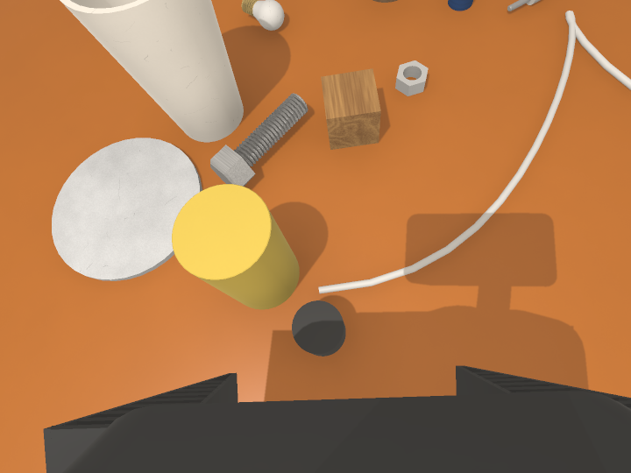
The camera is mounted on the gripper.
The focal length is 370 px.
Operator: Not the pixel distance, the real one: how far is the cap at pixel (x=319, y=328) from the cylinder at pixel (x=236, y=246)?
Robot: 63 millimeters
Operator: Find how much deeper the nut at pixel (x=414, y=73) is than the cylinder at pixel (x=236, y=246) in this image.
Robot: 106 millimeters
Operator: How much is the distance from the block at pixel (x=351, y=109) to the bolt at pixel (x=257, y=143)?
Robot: 63 millimeters
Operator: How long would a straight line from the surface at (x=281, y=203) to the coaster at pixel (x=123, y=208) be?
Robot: 106 millimeters
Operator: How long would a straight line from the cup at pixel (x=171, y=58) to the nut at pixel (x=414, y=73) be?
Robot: 159 millimeters
